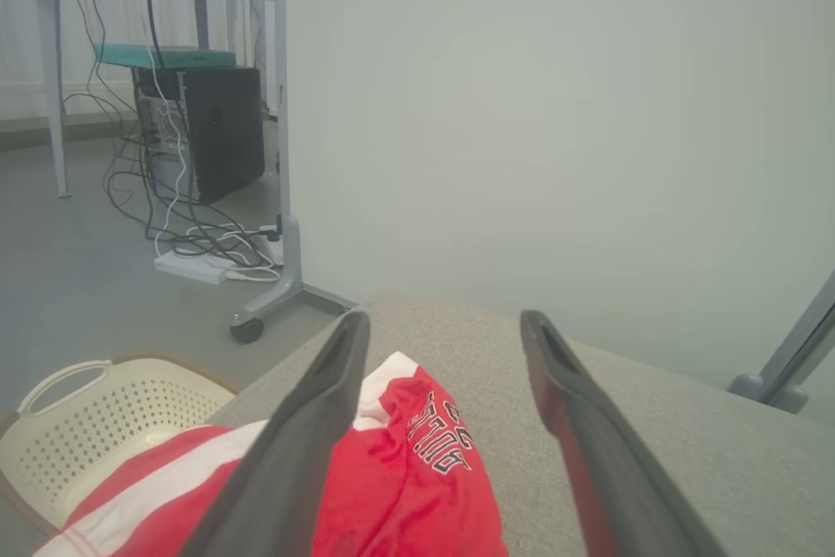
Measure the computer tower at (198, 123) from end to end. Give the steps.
Real size ≈ 46.1 cm
Endpoints: (196, 68), (201, 202)
Size in pixels = √((201 - 196)² + (202 - 68)²) = 134 px
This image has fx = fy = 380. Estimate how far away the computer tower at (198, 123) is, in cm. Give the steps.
Distance from the camera = focal length × real size / size in pixels = 380 × 46.1 / 134 = 130.7 cm
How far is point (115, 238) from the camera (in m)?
1.162
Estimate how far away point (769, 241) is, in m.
0.540
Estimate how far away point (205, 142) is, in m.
1.378
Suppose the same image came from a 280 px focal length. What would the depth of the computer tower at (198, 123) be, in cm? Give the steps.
Distance from the camera = focal length × real size / size in pixels = 280 × 46.1 / 134 = 96.3 cm
